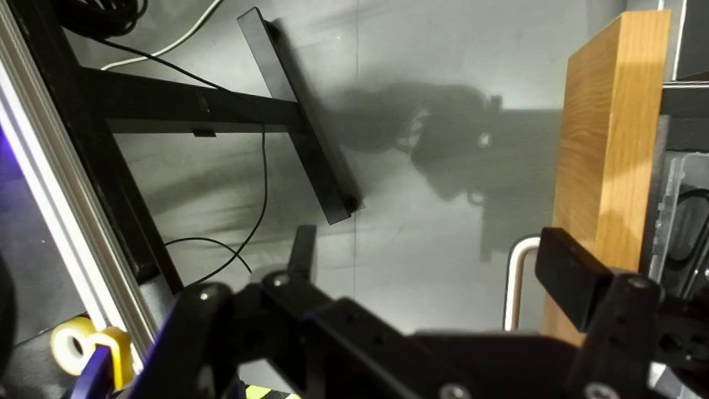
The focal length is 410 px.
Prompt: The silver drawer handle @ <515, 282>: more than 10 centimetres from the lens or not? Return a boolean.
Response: True

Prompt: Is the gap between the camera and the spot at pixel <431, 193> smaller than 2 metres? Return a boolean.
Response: True

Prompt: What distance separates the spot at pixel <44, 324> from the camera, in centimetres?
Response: 34.3

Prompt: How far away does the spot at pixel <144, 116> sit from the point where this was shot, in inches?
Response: 21.2

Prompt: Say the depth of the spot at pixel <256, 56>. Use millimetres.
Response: 1055

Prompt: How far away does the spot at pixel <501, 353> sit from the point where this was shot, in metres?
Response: 0.090

